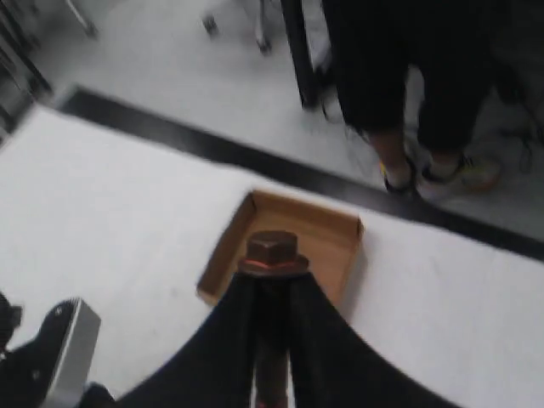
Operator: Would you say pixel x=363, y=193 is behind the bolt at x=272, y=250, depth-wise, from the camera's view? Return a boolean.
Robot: true
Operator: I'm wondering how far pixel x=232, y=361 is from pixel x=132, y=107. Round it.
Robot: ~30 inches
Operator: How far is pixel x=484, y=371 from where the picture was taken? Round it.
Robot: ~16 inches
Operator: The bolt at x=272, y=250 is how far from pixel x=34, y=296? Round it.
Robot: ~23 inches
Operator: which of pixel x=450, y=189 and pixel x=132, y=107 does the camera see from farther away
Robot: pixel x=450, y=189
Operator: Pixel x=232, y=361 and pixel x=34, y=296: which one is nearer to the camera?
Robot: pixel x=232, y=361
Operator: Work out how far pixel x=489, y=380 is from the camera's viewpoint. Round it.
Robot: ~16 inches
